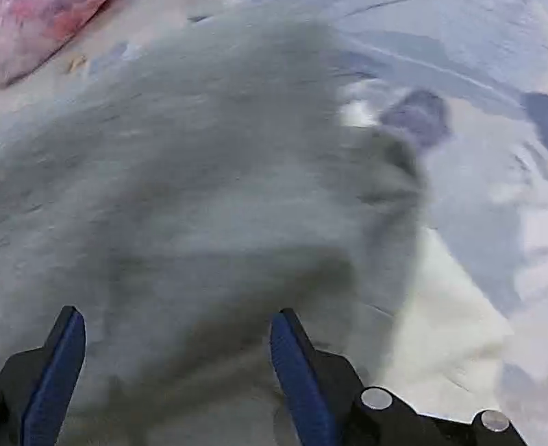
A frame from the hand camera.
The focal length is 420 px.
Need depth of the spot at pixel (267, 151) from the camera. Use mm.

181

closer one? the spot at pixel (83, 71) / the spot at pixel (382, 40)

spot at pixel (382, 40)

At what distance from the camera does the spot at pixel (507, 366) appear (mm)?

293

Of the spot at pixel (411, 8) and the spot at pixel (196, 0), which has the smaller depth?

spot at pixel (411, 8)

Between the spot at pixel (382, 40) and the spot at pixel (347, 7), what's the distance (mm)?

63

